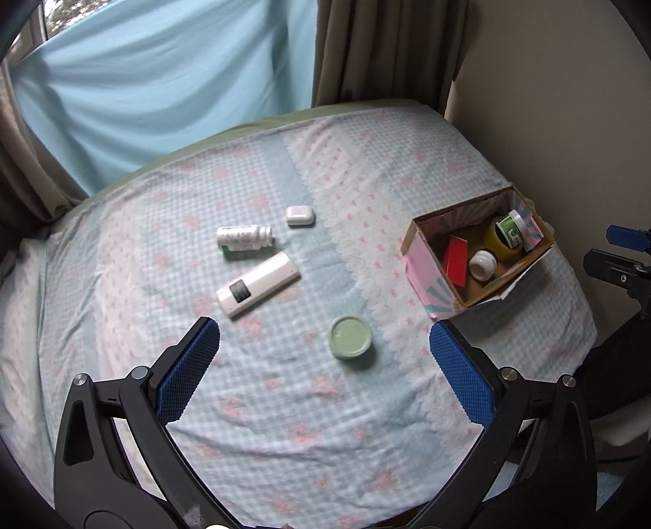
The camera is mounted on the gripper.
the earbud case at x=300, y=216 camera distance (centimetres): 50
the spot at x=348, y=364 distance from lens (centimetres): 38
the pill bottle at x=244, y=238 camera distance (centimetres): 45
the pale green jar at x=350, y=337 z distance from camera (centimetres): 37
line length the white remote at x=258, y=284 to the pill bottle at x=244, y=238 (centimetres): 9
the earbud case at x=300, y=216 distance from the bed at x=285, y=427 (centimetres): 39
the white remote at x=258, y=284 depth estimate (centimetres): 43
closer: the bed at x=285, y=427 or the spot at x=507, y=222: bed at x=285, y=427
